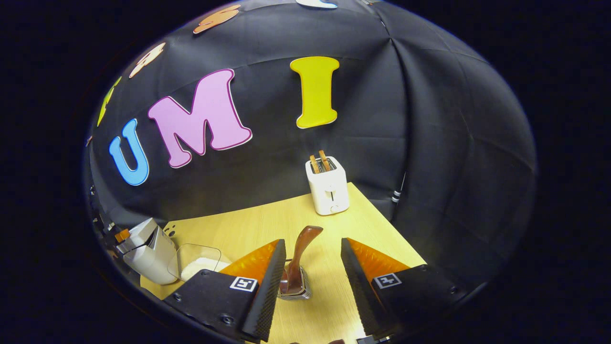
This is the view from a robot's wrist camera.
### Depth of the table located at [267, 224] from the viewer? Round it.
21 in

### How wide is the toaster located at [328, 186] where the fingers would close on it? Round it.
4 in

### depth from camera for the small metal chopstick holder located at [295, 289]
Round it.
8 in

